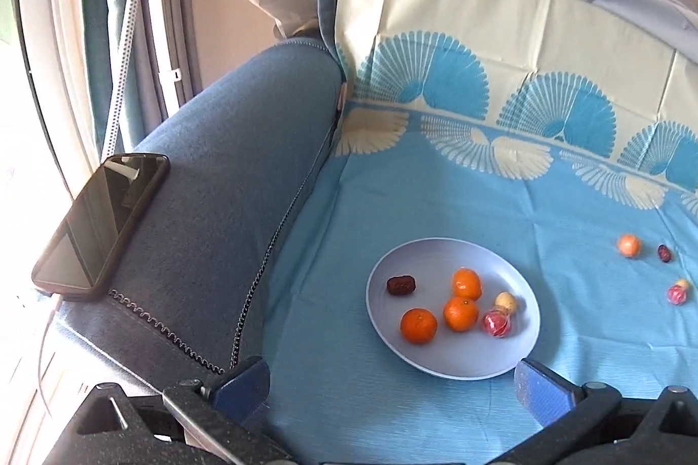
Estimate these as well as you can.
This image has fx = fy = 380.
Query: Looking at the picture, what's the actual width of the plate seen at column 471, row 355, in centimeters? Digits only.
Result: 19.9
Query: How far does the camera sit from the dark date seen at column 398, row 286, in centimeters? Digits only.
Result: 42.4
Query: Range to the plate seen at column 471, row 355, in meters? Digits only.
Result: 0.387
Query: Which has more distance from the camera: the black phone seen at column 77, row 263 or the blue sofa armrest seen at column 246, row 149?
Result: blue sofa armrest
